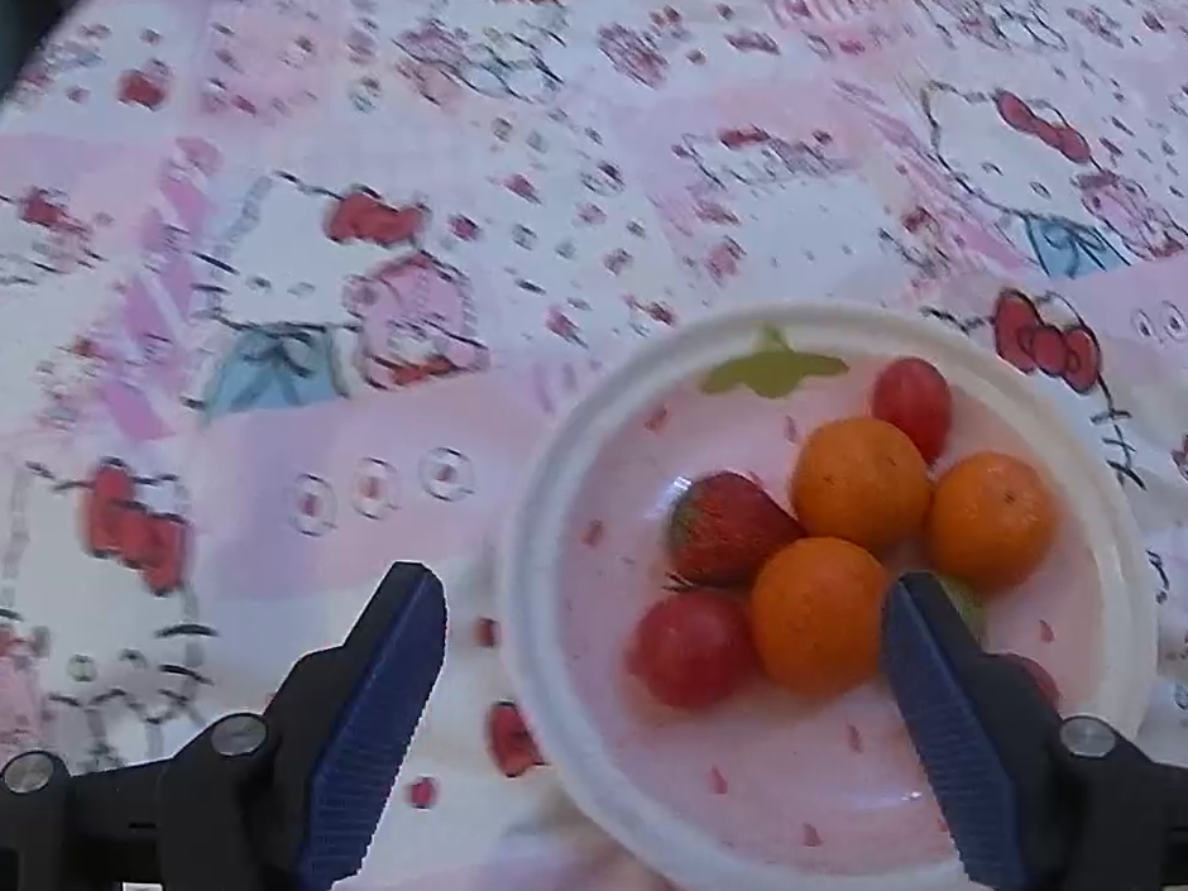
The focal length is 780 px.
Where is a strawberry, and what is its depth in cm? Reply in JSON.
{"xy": [728, 525], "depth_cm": 21.2}
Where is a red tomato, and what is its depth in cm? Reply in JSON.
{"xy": [693, 655], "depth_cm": 19.4}
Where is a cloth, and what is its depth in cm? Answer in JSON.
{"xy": [250, 314], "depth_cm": 25.4}
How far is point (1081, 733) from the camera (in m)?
0.073
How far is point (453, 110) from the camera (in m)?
0.343
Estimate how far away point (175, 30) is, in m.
0.324
